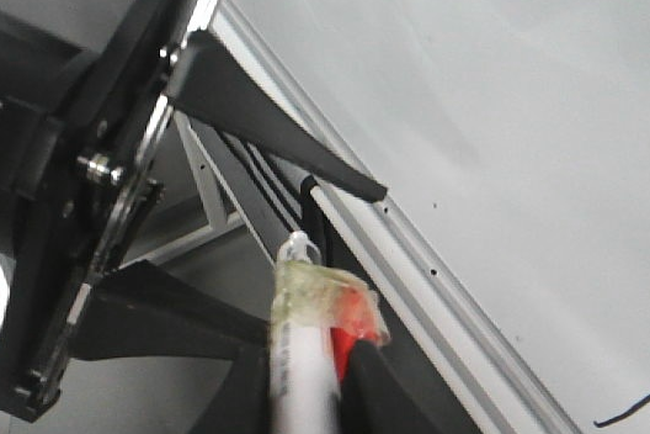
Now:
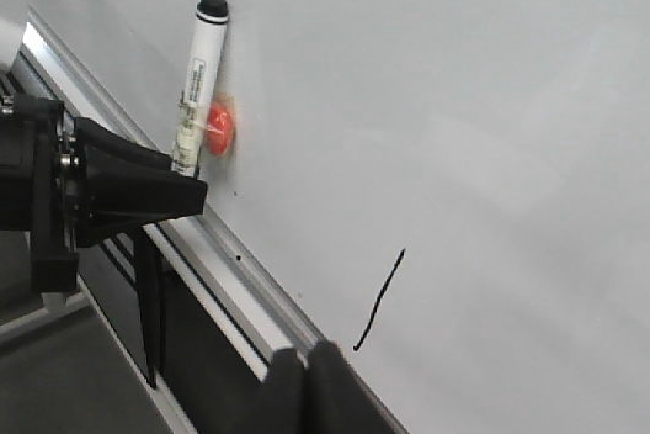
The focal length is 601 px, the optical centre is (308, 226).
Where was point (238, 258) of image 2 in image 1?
[433, 272]
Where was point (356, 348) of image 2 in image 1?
[599, 425]
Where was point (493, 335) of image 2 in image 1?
out of view
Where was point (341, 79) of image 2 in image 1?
[636, 122]
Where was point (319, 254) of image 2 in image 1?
[556, 310]
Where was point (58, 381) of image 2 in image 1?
[224, 293]
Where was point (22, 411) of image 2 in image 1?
hidden
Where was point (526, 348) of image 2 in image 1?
out of view
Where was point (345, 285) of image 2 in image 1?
[594, 357]
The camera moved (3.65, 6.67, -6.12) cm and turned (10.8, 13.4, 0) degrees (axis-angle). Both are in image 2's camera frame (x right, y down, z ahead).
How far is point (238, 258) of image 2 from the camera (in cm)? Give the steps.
Match in image 1: (433, 272)
Lens distortion: small
Without the rotation = (433, 272) rotated by (-10.8, -13.4, 0) degrees = (292, 387)
Parallax in y = 387 − 258 = 129 px
Pixels from centre = 387 − 226 = 161 px
Depth = (focal length × move down − pixels from centre × move ahead) / parallax = (601 × 6.67 − 161 × (-6.12)) / 129 = (4008.67 − (-985.32)) / 129 = 4993.99 / 129 = 38.7 cm
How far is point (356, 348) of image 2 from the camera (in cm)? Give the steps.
Match in image 1: (599, 425)
Lens distortion: small
Without the rotation = (599, 425) rotated by (-10.8, -13.4, 0) degrees = (456, 538)
Parallax in y = 538 − 348 = 190 px
Pixels from centre = 538 − 226 = 312 px
Depth = (focal length × move down − pixels from centre × move ahead) / parallax = (601 × 6.67 − 312 × (-6.12)) / 190 = (4008.67 − (-1909.44)) / 190 = 5918.11 / 190 = 31.1 cm
